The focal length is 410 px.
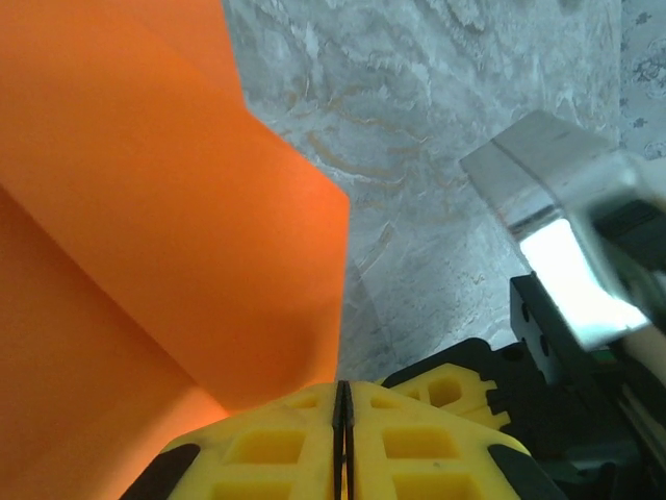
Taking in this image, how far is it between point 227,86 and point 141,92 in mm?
23

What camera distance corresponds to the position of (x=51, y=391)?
0.077 m

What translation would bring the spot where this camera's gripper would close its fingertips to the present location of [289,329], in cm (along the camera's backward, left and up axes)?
(-3.0, 1.6, 1.1)

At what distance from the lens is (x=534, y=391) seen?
110mm

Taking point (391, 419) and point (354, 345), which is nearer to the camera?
point (391, 419)

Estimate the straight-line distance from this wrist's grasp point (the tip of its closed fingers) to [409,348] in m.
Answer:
0.085

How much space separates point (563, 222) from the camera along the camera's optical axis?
0.069 m

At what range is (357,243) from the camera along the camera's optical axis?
0.467ft

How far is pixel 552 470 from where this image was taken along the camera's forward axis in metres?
0.092

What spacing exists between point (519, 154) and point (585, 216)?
0.082 ft

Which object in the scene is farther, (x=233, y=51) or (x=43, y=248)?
(x=233, y=51)

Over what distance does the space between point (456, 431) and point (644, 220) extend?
0.044m

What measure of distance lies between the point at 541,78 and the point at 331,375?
0.245 m

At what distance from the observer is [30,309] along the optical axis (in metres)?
0.074

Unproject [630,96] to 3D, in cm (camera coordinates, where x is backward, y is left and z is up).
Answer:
(-49.2, -35.6, 18.8)

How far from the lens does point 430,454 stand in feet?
0.229

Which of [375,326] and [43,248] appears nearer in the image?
[43,248]

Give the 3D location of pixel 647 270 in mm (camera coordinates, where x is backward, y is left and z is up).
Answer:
(-62, -48, -3)

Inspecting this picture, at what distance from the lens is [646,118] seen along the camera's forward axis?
489 mm

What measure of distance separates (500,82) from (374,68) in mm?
111

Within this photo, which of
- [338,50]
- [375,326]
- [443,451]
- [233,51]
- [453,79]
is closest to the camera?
[443,451]

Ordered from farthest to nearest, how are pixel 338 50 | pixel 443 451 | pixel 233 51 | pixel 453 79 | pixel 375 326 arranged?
pixel 453 79 → pixel 375 326 → pixel 338 50 → pixel 233 51 → pixel 443 451

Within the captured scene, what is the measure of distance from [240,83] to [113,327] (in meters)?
0.066

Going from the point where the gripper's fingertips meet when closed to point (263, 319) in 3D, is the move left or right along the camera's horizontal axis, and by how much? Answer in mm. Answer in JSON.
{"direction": "left", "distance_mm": 22}

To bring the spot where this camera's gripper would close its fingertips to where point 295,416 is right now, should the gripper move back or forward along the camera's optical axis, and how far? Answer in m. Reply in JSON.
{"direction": "back", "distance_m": 0.021}

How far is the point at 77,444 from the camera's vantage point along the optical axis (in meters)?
0.081

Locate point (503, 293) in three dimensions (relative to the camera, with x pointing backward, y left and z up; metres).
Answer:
(-0.244, -0.099, -0.025)
